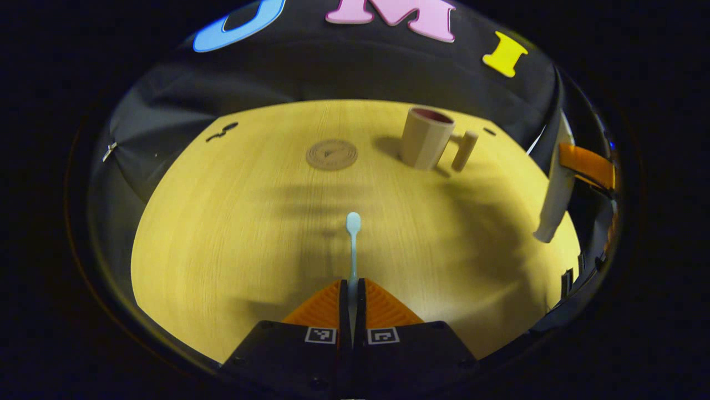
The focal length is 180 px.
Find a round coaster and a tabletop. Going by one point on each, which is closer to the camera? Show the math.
Round coaster: at (331, 154), depth ≈ 31.1 cm
Tabletop: at (222, 222), depth ≈ 20.8 cm
Depths: 20.8 < 31.1
Closer: tabletop
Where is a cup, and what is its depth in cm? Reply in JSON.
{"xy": [424, 138], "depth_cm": 24.3}
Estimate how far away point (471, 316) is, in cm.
14.0
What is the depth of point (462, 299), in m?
0.159
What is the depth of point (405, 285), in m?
0.174
